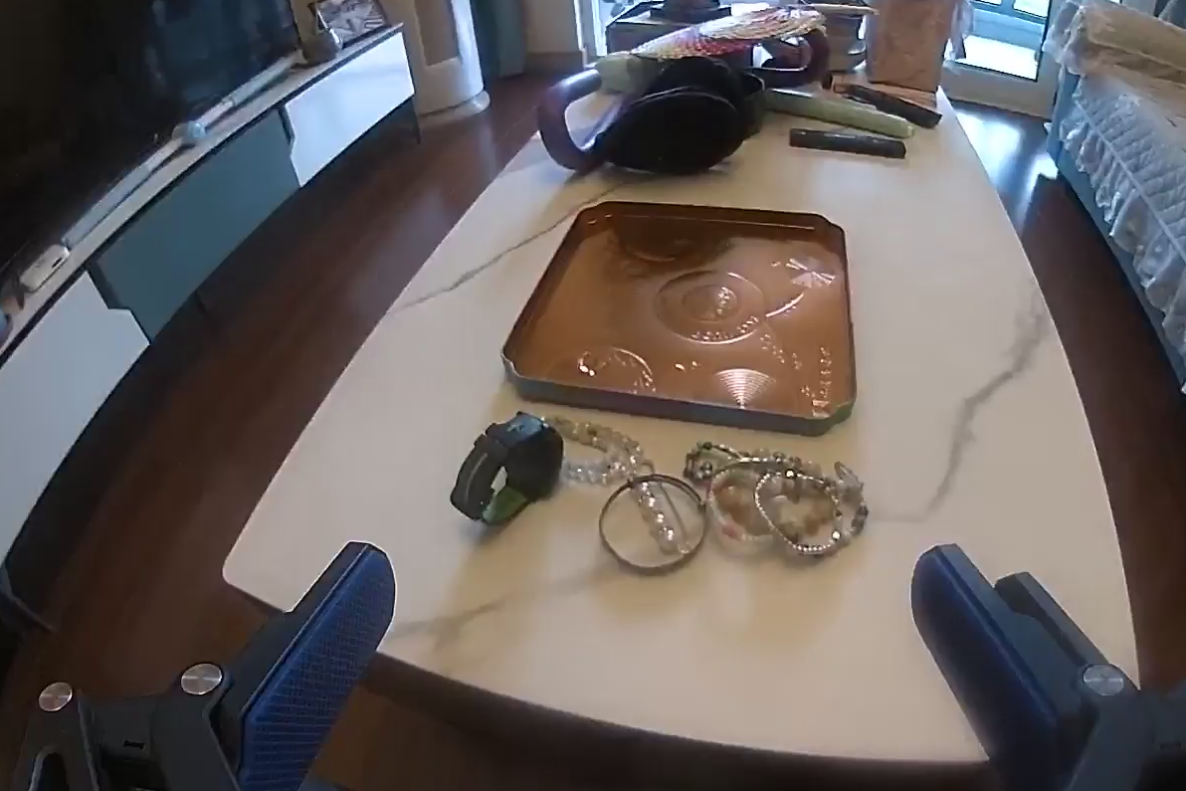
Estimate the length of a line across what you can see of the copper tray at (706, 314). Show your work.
Real size: about 26.2 cm
Edges: (531, 295), (852, 328)
Apparent size = sqrt((852 - 531)^2 + (328 - 295)^2) = 323 px
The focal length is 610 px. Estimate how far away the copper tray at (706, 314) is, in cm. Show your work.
Distance from the camera = focal length * real size / apparent size = 610 * 26.2 / 323 = 49.5 cm
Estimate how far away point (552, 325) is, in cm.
48.3
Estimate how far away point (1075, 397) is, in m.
0.40
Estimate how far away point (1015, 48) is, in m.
2.67
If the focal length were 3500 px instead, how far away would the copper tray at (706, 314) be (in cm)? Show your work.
Distance from the camera = focal length * real size / apparent size = 3500 * 26.2 / 323 = 283.9 cm
